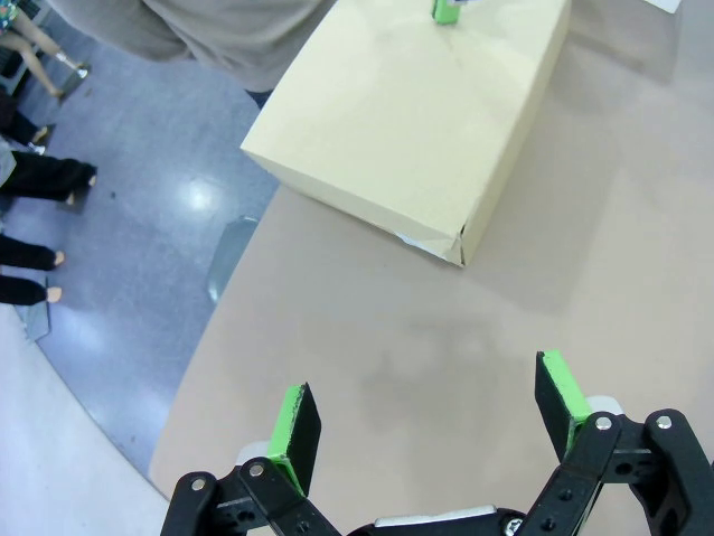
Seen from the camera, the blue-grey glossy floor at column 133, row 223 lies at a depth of 177 centimeters.
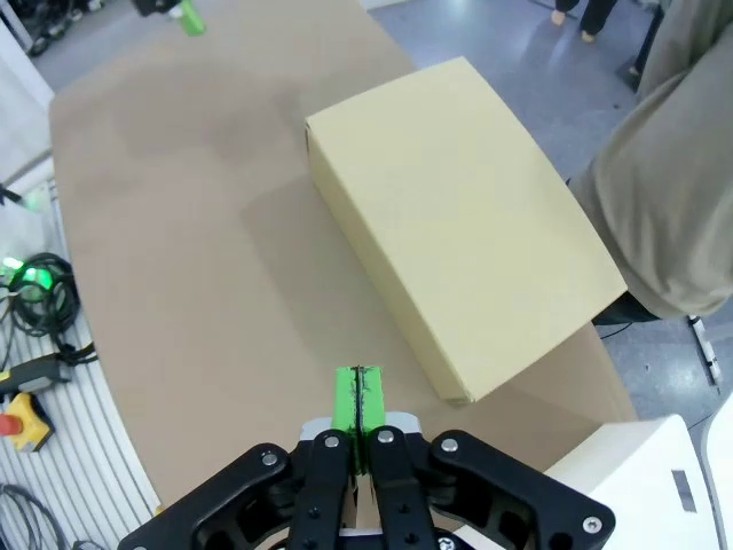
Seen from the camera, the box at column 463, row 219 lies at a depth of 40 centimeters.
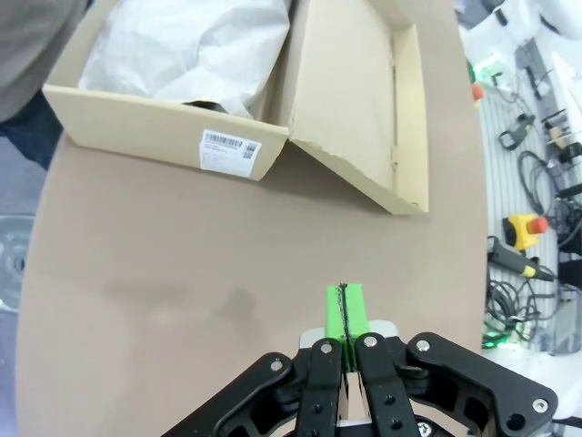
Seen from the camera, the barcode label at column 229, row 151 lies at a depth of 28 centimeters.
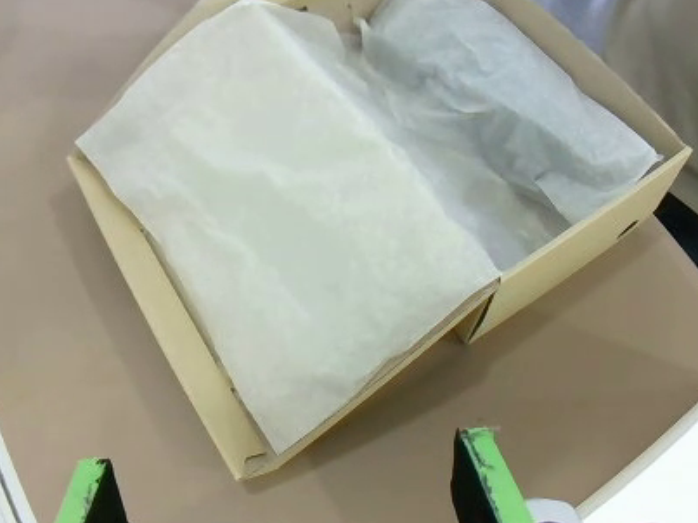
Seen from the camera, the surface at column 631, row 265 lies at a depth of 52 centimeters.
